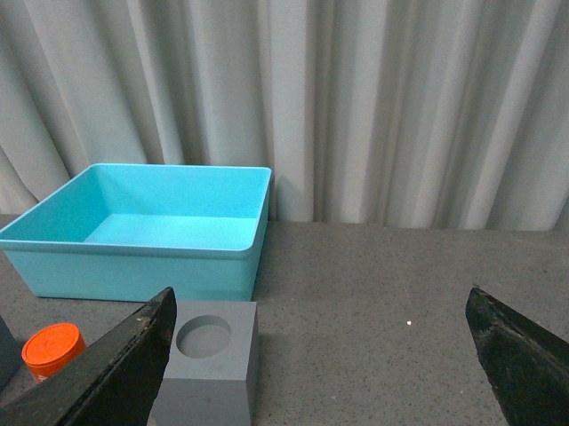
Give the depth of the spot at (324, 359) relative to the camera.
Close to 0.392 m.
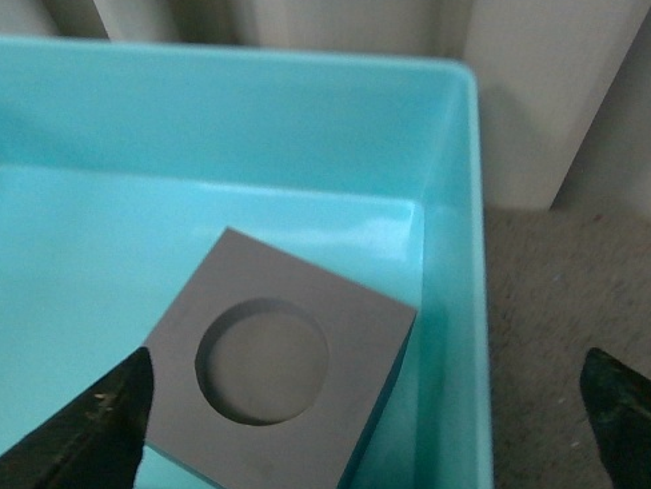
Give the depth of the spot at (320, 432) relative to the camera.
Close to 0.183 m.
